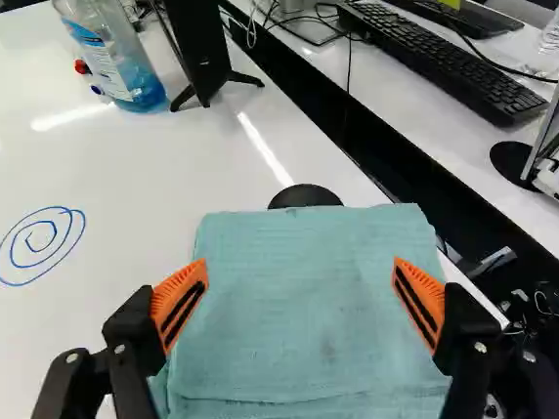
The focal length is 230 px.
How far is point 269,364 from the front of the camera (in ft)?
0.560

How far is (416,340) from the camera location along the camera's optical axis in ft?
0.549

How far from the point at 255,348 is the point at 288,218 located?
117mm

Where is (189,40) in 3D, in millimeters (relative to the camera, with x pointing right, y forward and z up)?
(-95, 256, 179)

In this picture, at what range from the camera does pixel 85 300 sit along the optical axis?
0.222m

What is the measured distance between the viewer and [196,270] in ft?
0.554

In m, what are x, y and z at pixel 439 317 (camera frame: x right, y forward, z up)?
(0.082, 0.112, -0.056)

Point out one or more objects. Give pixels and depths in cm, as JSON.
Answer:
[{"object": "spray bottle", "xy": [107, 47], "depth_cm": 29.8}, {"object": "monitor", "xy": [193, 28], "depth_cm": 25.4}, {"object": "keyboard", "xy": [436, 58], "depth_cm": 37.7}, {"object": "towel", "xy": [308, 311], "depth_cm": 18.9}]

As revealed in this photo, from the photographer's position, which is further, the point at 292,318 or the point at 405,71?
the point at 405,71

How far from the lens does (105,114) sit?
37.8 cm

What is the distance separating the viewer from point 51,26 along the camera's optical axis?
578 millimetres

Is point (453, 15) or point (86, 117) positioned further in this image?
point (453, 15)

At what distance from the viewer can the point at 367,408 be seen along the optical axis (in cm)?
15.3

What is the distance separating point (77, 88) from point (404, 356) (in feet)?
1.969

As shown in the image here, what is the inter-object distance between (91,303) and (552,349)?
1158 millimetres

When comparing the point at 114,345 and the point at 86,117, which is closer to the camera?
the point at 114,345

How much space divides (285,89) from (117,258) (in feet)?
1.255

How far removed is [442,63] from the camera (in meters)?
0.367
